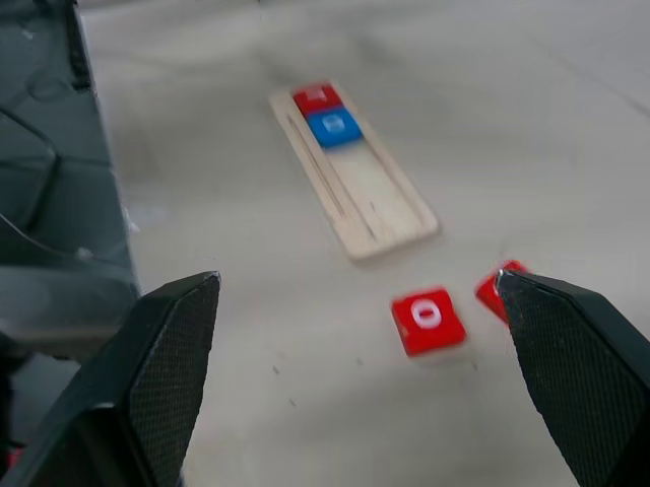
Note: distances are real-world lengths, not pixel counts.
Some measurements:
Q: distance between the spot at pixel x=584, y=448 and the spot at pixel x=167, y=99? A rough figure will do.
33 cm
Please give distance of the spot at pixel x=305, y=45 from the spot at pixel x=282, y=60. A rough figure will do.
3 cm
please estimate depth for the spot at pixel x=613, y=423
A rough figure will do.
6 cm
Could you tell me how far apart the spot at pixel x=452, y=241 and the spot at pixel x=613, y=423 really are? A rough figure will do.
17 cm
How far does the camera sit from the spot at pixel x=300, y=126? A rough figure will do.
29 cm
Can you tell me which is farther away, the spot at pixel x=167, y=99 or the spot at pixel x=584, y=448?
the spot at pixel x=167, y=99
depth of the spot at pixel x=282, y=60 relative to the spot at pixel x=452, y=241, how much more
A rough figure will do.
11 cm
